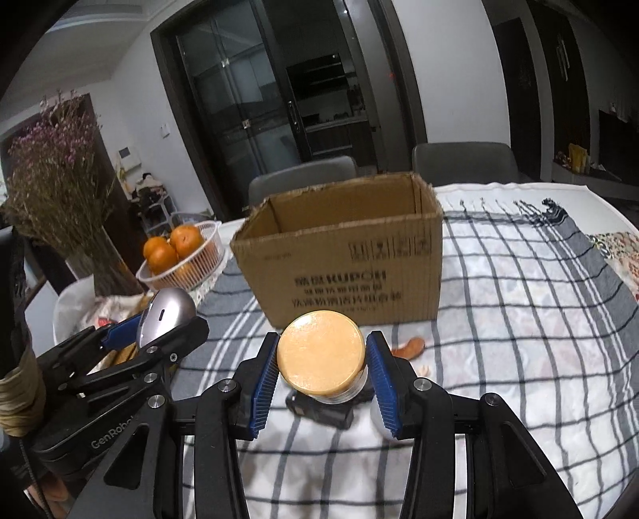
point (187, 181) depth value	1.55 metres.
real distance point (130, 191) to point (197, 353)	1.86 metres.
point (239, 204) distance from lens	1.79 metres.
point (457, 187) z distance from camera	0.57 metres.
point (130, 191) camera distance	1.41 metres.
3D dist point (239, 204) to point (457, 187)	1.62 metres.
